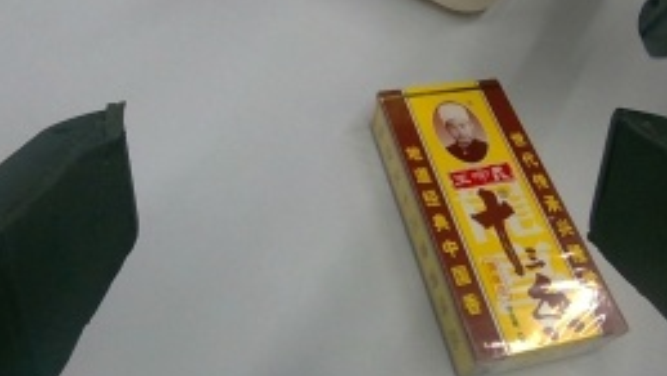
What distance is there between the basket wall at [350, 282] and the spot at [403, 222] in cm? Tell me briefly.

This photo doesn't show any basket wall.

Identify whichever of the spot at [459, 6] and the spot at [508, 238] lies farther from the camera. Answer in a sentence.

Checking the spot at [459, 6] against the spot at [508, 238], the farther from the camera turns out to be the spot at [459, 6].

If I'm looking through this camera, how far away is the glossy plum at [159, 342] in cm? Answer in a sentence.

This image doesn't seem to have a glossy plum in it.

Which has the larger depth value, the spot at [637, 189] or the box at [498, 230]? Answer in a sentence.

Checking the spot at [637, 189] against the box at [498, 230], the farther from the camera turns out to be the box at [498, 230].

